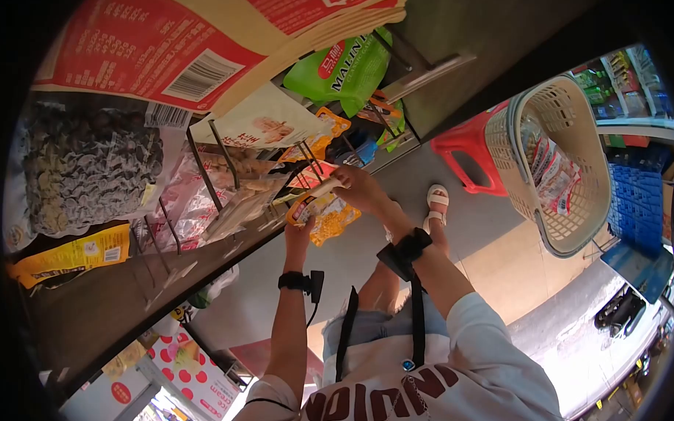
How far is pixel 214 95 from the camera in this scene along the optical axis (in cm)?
9.6

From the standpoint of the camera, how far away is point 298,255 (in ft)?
1.55

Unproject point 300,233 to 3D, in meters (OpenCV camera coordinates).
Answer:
(-0.078, 0.050, 0.481)

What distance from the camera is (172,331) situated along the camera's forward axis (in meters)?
0.39

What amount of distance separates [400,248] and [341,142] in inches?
20.00

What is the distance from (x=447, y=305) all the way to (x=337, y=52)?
360mm

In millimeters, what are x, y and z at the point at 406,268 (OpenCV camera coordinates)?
(108, 91, 332)

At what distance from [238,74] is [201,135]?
8.54 inches

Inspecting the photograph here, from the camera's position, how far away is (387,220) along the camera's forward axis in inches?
12.83

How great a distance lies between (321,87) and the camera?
0.21 meters

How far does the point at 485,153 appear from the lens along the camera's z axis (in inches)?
21.85

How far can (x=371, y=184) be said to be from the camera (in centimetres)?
35.7

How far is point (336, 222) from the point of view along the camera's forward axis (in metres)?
0.59

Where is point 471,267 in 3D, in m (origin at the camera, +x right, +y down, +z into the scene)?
(0.836, 0.349, 1.189)

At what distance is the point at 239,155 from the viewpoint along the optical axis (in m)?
0.40
